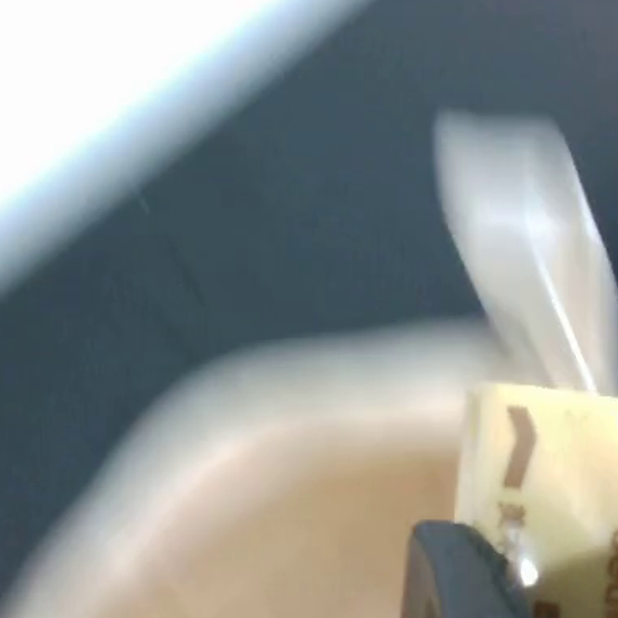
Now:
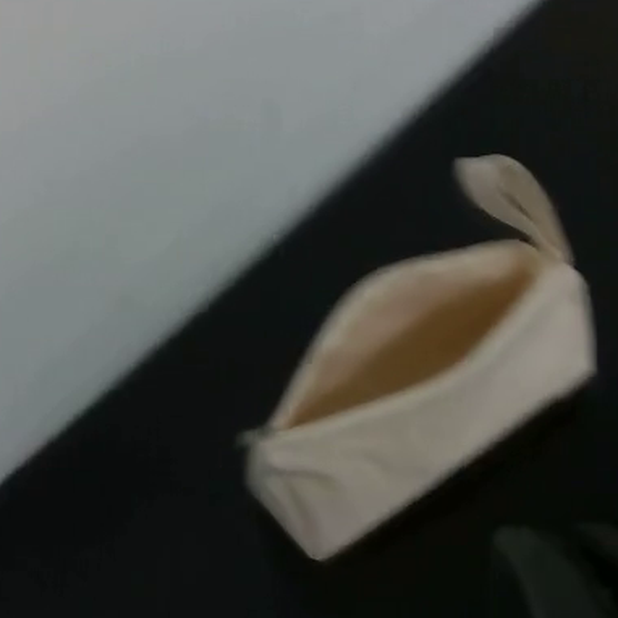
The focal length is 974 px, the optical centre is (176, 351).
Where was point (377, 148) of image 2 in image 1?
[232, 105]
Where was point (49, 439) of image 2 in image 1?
out of view
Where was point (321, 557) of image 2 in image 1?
out of view
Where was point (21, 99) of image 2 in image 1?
out of view
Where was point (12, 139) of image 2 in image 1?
out of view
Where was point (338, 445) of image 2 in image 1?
out of view
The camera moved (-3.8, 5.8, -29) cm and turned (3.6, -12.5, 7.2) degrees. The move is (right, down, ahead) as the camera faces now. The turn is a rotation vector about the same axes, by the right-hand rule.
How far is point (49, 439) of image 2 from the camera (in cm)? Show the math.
In image 1: out of view, so can't triangulate
Estimated depth ≈ 67.9 cm
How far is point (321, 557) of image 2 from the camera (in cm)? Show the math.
In image 1: out of view, so can't triangulate
Estimated depth ≈ 56.7 cm
